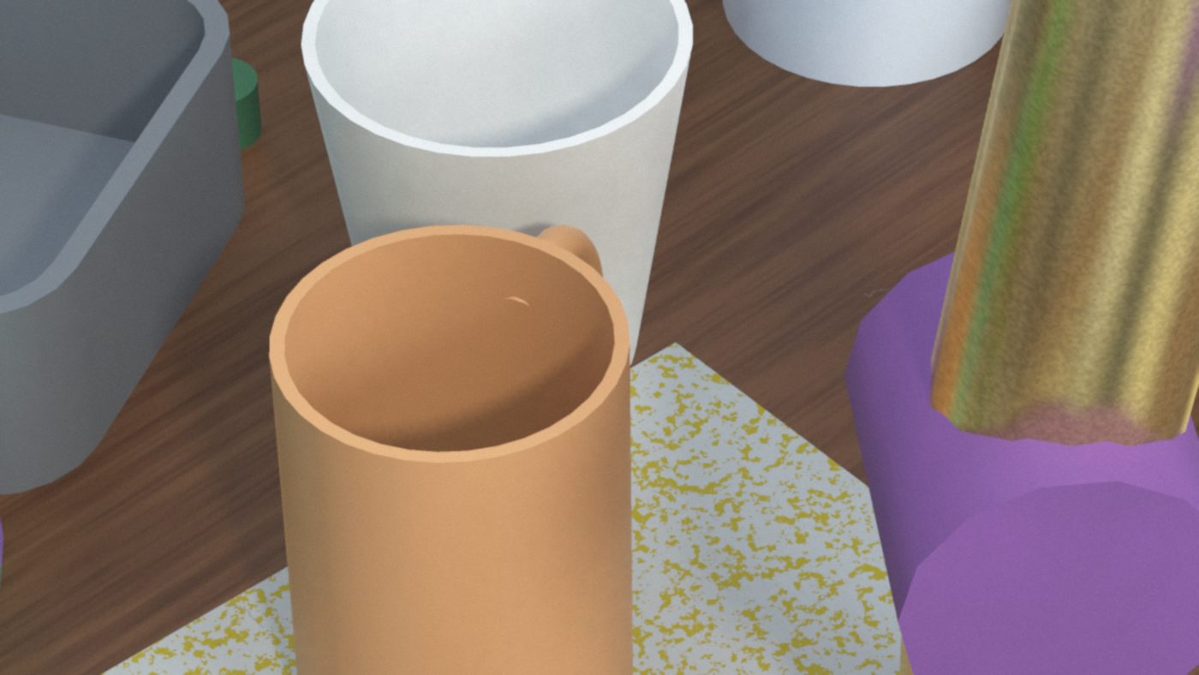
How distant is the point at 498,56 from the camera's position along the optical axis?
0.956 metres

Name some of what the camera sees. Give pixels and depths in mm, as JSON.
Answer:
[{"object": "mug", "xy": [456, 522], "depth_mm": 799}]

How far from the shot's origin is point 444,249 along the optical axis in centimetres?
84.2

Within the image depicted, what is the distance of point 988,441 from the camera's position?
2.354 ft

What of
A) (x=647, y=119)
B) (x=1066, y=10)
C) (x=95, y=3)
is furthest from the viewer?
(x=95, y=3)

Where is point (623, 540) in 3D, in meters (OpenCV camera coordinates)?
(0.005, 0.042, 0.837)

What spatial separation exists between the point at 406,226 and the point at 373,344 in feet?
0.176

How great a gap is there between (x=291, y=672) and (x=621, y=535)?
3.67 inches

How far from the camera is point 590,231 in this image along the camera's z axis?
2.957 ft

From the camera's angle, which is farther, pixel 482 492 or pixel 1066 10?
pixel 482 492

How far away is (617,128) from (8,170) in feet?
0.657

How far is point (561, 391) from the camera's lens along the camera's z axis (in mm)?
858

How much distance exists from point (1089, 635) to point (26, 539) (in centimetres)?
28.7

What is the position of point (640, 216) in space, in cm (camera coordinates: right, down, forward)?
(0.9, -2.7, 91.3)

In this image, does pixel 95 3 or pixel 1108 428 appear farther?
pixel 95 3

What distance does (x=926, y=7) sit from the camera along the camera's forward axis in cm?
102.6

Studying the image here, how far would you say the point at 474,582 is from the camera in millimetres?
810

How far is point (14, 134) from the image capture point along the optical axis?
1.024 meters
